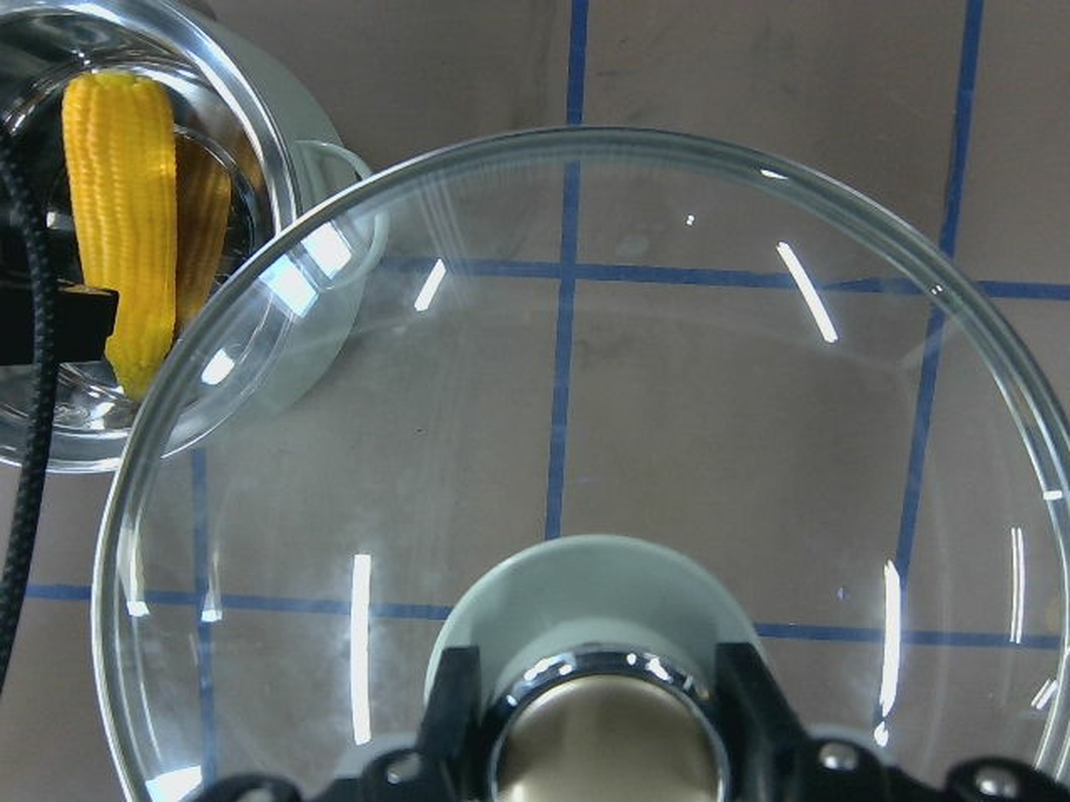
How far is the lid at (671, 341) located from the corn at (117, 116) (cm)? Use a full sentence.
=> The Euclidean distance from the lid at (671, 341) to the corn at (117, 116) measures 33.2 cm.
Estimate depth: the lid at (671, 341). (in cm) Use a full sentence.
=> The depth of the lid at (671, 341) is 49.6 cm.
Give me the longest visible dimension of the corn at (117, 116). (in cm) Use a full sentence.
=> Measured end to end, the corn at (117, 116) is approximately 16.7 cm.
